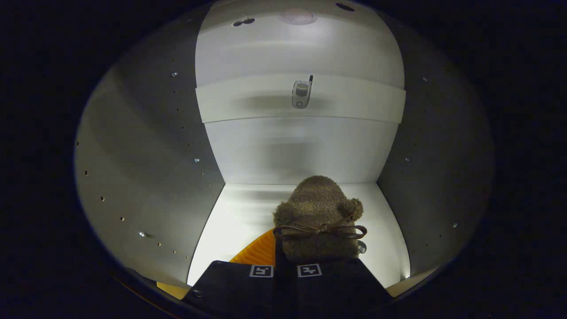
how much deeper in the frame is the bright white floor shelf at <230, 221> than the thin dark bow at <320, 230>
Answer in centimeters. Roughly is fine. Tell me briefly.

Estimated 11 cm.

Determine whether the flip phone at <302, 93> or point <270, 250> is closer to the camera. Tell me briefly.

Point <270, 250>, I think.

quick check: point <374, 81> or point <395, 199> closer to cam? Answer in a sentence.

Point <374, 81> is nearer.

